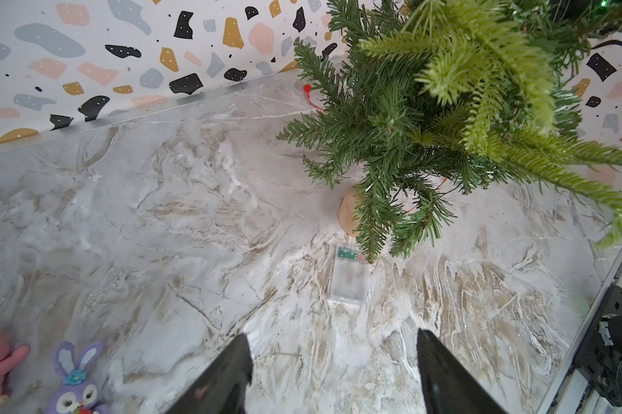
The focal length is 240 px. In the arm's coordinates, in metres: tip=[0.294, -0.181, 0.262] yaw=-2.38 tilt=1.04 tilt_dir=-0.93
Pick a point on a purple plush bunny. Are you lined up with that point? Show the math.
Purple plush bunny: pixel (77, 398)
Where the gripper would land, going straight down: (296, 362)
Offset right in the image ≈ -0.211 m
Offset up in the image ≈ -0.030 m
Image right, in the arm's axes = (cos(yaw), sin(yaw)) = (cos(-2.38), sin(-2.38)) = (-0.724, -0.690)
Image up, in the arm's axes = (-sin(yaw), cos(yaw)) = (0.690, -0.724)
Move = offset right × image right + offset up × image up = -0.211 × (-0.724, -0.690) + (-0.030) × (0.690, -0.724) = (0.132, 0.167) m
New position = tip + move = (0.294, -0.181) + (0.132, 0.167) = (0.426, -0.014) m
Distance to move = √(0.132² + 0.167²) = 0.213 m
Lined up (within 0.02 m)? 0.213 ≥ 0.02, so no
